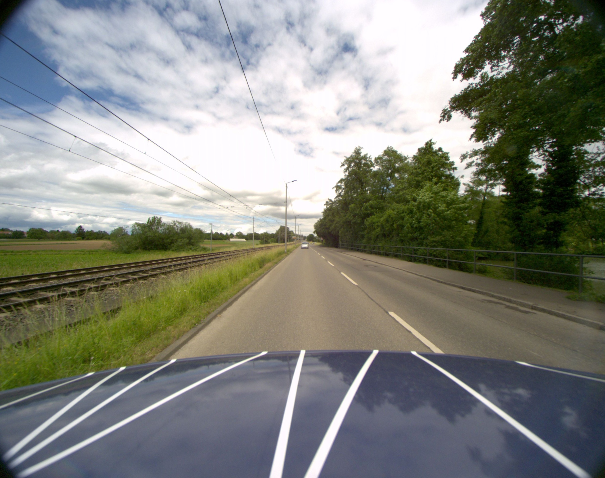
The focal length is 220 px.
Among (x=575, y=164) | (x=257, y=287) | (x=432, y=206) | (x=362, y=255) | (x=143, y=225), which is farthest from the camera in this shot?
(x=143, y=225)

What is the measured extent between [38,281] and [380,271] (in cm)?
1587

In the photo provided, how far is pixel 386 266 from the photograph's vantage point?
14.5m

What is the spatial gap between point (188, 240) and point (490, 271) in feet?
202

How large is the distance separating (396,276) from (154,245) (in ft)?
213

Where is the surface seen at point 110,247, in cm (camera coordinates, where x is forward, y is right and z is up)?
(5373, -4745, -206)

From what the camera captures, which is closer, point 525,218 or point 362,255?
point 525,218

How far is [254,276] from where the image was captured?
9.92m

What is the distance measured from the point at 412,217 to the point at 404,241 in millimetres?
2122

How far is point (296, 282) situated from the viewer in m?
8.86

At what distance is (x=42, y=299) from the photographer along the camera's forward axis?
6.61 meters

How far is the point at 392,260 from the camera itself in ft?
60.0

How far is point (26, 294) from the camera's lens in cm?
635

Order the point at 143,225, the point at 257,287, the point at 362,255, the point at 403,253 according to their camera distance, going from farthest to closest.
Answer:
the point at 143,225 → the point at 362,255 → the point at 403,253 → the point at 257,287

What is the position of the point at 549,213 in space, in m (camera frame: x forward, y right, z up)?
(12.05, 13.93, 1.41)

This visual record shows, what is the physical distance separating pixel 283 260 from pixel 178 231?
5345 centimetres

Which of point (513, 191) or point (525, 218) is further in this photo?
point (513, 191)

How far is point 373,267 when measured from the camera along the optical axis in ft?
46.3

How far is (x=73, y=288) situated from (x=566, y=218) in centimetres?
2227

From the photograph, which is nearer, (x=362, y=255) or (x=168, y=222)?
(x=362, y=255)

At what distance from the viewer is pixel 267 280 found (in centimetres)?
942

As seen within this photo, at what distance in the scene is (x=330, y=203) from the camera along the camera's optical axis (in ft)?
154

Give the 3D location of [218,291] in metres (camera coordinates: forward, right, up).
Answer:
(6.21, -2.42, -1.51)
